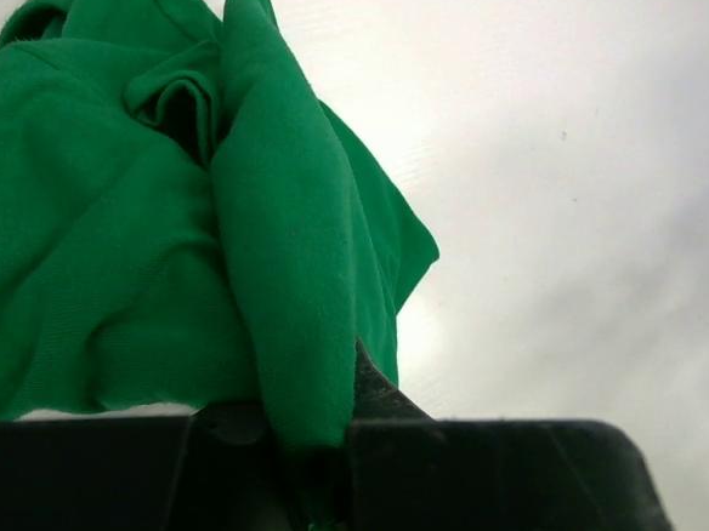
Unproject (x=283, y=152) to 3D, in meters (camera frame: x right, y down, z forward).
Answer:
(-0.017, -0.027, 0.115)

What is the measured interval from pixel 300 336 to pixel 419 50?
256 mm

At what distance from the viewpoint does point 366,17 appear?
0.906 ft

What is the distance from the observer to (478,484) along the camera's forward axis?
0.102ft

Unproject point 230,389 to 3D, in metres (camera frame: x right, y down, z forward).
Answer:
(-0.028, 0.028, 0.107)

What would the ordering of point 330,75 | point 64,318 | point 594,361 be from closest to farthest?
1. point 64,318
2. point 330,75
3. point 594,361

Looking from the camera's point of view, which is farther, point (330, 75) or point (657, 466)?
point (657, 466)

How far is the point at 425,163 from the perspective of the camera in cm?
30.1

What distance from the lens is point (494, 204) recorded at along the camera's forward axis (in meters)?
0.332

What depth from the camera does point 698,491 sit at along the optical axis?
498 millimetres

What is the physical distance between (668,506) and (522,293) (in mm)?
315

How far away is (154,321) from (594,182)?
37.0cm

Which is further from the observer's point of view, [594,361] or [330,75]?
[594,361]

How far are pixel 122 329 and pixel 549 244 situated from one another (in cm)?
32.1

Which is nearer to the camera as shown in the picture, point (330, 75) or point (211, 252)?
point (211, 252)

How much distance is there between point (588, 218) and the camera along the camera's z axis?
38.2cm

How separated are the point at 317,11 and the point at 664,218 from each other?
1.196 feet

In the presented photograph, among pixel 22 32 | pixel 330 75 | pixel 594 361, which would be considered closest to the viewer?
pixel 22 32

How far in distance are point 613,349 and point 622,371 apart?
0.025 metres

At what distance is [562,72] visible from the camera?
14.19 inches

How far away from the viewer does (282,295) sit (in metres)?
0.095

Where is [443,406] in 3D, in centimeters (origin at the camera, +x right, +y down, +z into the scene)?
(6.0, 9.5, 31.8)

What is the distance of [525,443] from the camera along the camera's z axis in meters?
0.033
